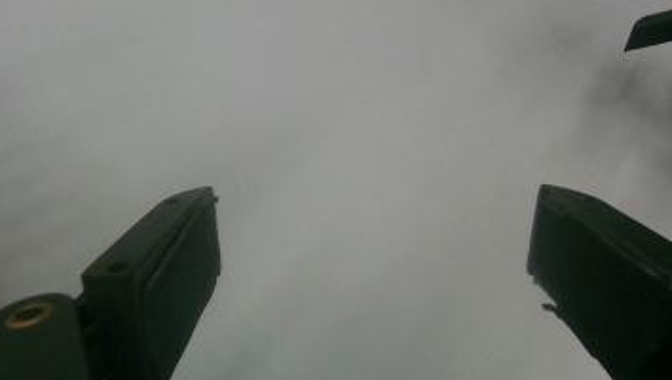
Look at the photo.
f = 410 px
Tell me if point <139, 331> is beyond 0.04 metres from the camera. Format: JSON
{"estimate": true}

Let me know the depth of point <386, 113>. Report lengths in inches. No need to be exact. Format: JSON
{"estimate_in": 10}

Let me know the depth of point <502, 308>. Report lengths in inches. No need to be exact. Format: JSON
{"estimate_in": 9}

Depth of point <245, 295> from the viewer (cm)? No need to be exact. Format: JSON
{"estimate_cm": 19}

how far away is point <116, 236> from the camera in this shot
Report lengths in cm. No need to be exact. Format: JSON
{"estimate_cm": 18}

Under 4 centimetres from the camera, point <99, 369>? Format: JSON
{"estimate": false}

